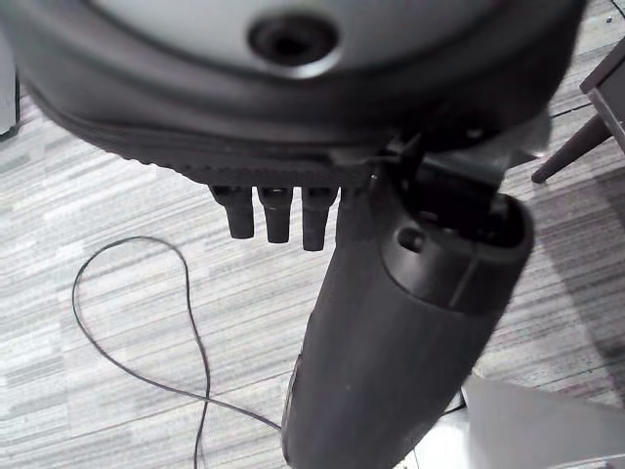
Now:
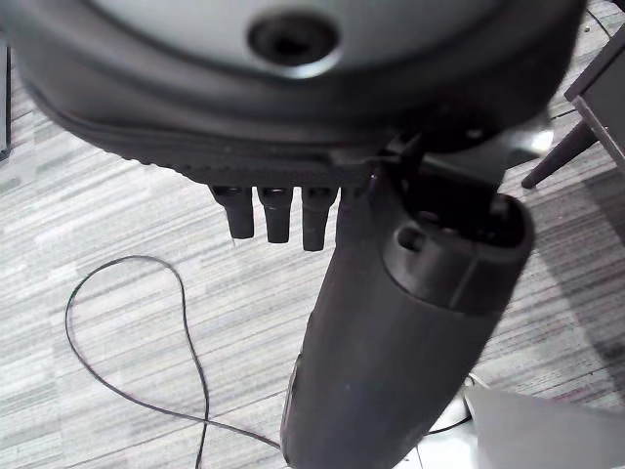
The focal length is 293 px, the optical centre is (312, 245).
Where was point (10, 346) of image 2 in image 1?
[18, 320]
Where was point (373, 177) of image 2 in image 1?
on the gripper
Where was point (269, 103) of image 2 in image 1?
on the gripper
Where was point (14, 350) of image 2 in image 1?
[22, 324]
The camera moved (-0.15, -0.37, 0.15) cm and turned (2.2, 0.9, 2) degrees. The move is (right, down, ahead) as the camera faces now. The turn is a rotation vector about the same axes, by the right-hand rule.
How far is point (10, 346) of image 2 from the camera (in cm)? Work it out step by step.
In image 1: (18, 320)
Lens distortion: small
Corrected for the turn = (18, 320) rotated by (-2.2, -0.9, -2) degrees = (8, 344)
Parallax in x = 8 - 10 = -2 px, too small to triangulate
Depth: about 50.9 cm
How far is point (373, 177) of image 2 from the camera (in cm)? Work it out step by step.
In image 1: it moves with the camera, so can't triangulate
Depth: about 8.5 cm
